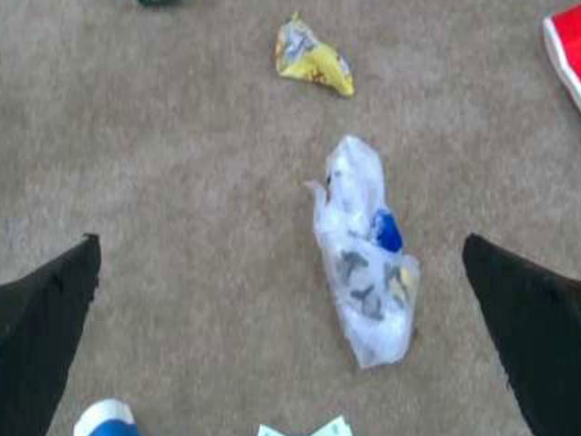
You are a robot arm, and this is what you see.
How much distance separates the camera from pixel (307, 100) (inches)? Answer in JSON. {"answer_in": 19.8}
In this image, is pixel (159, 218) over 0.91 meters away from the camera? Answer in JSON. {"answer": false}
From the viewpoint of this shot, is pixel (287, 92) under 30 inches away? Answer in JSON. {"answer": true}
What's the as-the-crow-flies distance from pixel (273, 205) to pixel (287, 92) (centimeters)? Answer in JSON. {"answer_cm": 11.0}
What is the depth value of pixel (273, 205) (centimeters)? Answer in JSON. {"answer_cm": 45.4}
